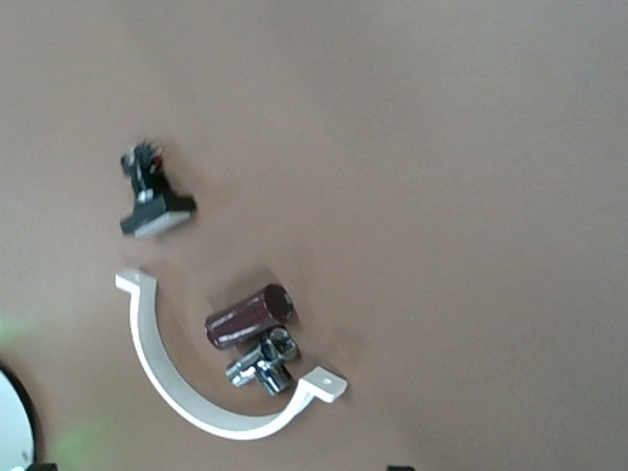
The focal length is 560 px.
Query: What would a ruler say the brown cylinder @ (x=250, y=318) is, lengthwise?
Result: 0.066 m.
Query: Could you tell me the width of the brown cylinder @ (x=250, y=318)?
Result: 0.026 m.
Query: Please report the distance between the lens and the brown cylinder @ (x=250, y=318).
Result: 0.380 m.
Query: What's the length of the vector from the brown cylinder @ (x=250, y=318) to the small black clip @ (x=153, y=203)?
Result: 0.107 m.
